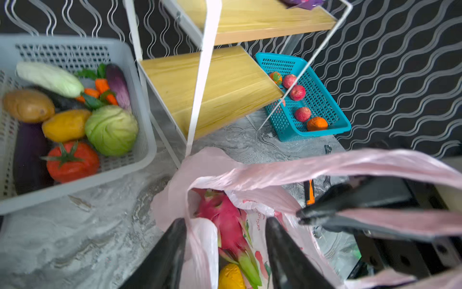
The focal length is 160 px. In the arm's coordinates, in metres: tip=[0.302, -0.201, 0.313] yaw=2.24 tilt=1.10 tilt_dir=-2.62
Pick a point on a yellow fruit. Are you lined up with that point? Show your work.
Yellow fruit: at (231, 276)
Going straight down, the gripper lands at: (184, 250)
Offset right in the picture ≈ 0.086 m
Offset up in the picture ≈ -0.040 m
Picture right, in the arm's axes = (cos(yaw), sin(yaw)) = (cos(2.24), sin(2.24)) = (-0.620, 0.784)
Picture up, in the arm's axes = (-sin(yaw), cos(yaw)) = (-0.784, -0.620)
Move = offset right × picture right + offset up × picture up = 0.086 × (-0.620, 0.784) + (-0.040) × (-0.784, -0.620) = (-0.022, 0.092) m
New position = tip + move = (0.302, -0.201) + (-0.022, 0.092) = (0.280, -0.109) m
Length of the move = √((-0.022)² + 0.092²) = 0.095 m
Lined up (within 0.02 m)? 0.095 ≥ 0.02, so no
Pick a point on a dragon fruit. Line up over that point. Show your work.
Dragon fruit: at (222, 212)
Going straight down, the gripper lands at: (184, 250)
Offset right in the picture ≈ 0.057 m
Offset up in the picture ≈ 0.053 m
Picture right, in the arm's axes = (cos(yaw), sin(yaw)) = (cos(2.24), sin(2.24)) = (-0.620, 0.784)
Picture up, in the arm's axes = (-sin(yaw), cos(yaw)) = (-0.784, -0.620)
Move = offset right × picture right + offset up × picture up = 0.057 × (-0.620, 0.784) + 0.053 × (-0.784, -0.620) = (-0.077, 0.012) m
New position = tip + move = (0.302, -0.201) + (-0.077, 0.012) = (0.225, -0.189) m
Length of the move = √((-0.077)² + 0.012²) = 0.078 m
Lined up before moving (within 0.02 m)? 0.078 ≥ 0.02, so no
